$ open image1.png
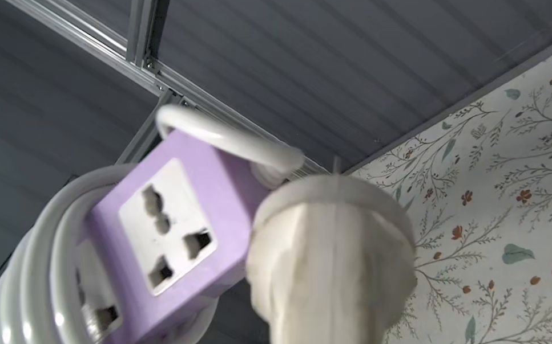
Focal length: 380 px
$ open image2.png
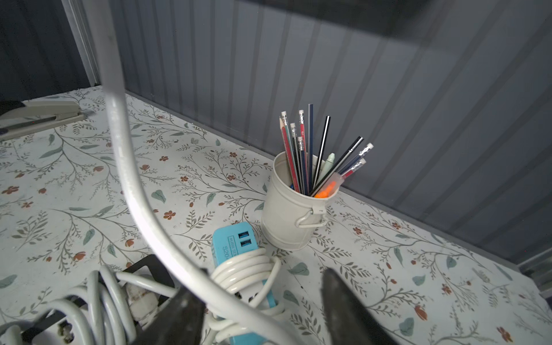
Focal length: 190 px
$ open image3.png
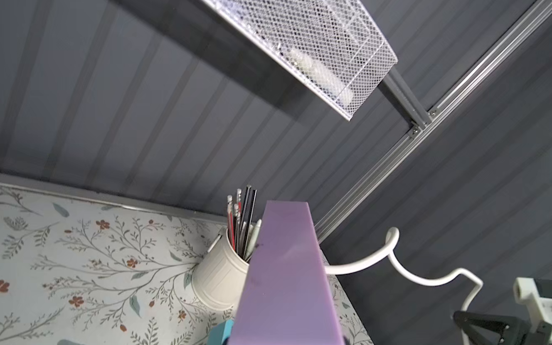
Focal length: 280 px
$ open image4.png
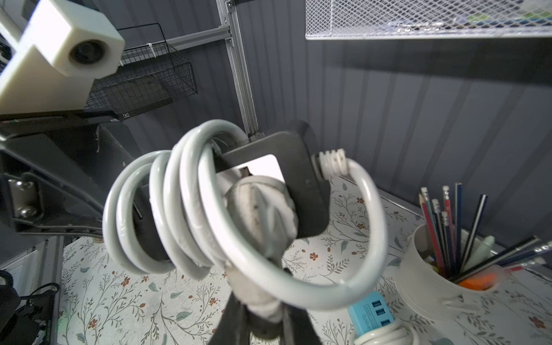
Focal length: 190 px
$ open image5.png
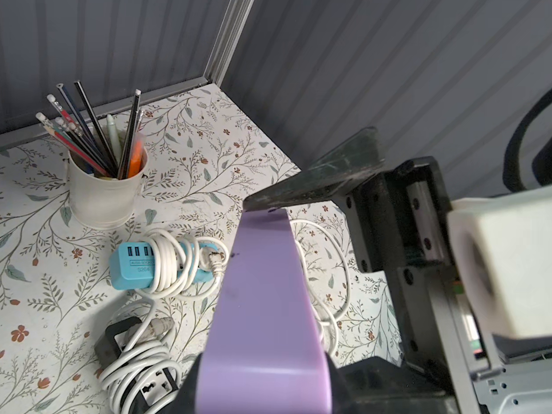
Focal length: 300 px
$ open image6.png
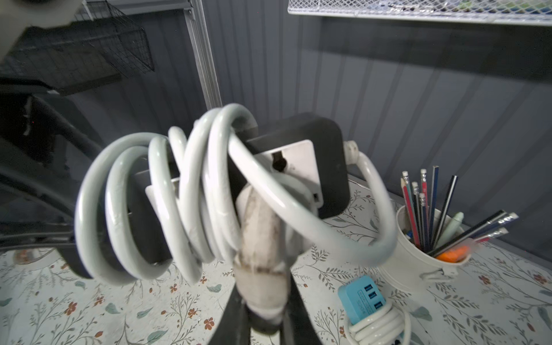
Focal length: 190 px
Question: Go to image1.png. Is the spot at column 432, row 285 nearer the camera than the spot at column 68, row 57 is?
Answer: yes

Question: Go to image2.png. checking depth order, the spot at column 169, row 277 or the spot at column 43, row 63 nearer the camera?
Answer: spot at column 169, row 277

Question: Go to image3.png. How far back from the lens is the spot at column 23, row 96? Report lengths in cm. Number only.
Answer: 37.9

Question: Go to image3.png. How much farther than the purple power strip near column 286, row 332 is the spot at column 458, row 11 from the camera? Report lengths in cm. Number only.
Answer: 50.3

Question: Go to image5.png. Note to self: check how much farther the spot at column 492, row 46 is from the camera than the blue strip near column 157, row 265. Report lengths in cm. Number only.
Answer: 13.4

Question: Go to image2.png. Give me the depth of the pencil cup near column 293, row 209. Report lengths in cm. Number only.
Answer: 24.2

